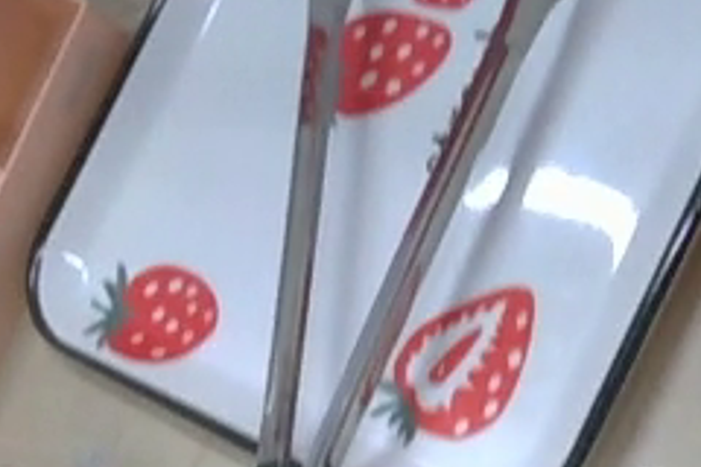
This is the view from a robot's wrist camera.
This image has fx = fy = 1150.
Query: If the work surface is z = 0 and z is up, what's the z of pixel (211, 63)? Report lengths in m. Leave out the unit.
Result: 0.000
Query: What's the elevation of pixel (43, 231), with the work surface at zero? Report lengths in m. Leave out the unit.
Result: 0.016
